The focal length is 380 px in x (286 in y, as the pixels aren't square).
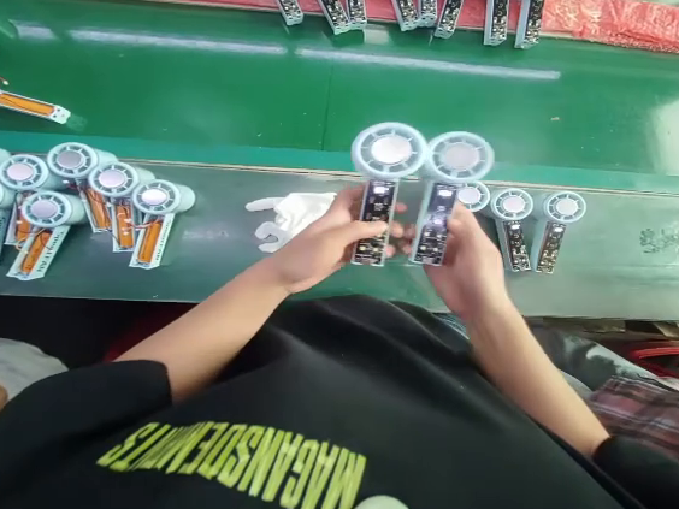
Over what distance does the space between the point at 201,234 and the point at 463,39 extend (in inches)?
23.20

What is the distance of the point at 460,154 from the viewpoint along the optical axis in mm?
296

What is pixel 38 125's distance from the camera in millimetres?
565

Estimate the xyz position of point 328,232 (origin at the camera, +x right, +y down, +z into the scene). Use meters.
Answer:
(-0.008, -0.022, 0.285)

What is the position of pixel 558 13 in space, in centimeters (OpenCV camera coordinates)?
(35.4, -51.5, 51.4)

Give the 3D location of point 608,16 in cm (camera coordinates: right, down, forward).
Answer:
(43.9, -51.3, 51.3)

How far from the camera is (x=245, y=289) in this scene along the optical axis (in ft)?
1.025

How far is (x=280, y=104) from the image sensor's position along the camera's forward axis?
1.774 ft

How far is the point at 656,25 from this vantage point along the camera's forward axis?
0.517 meters

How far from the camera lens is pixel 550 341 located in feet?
3.516

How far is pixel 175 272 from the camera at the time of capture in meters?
0.573

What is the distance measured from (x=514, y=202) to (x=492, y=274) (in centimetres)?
24.1

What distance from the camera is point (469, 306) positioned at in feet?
1.053

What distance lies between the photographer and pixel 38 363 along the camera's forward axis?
0.731 meters
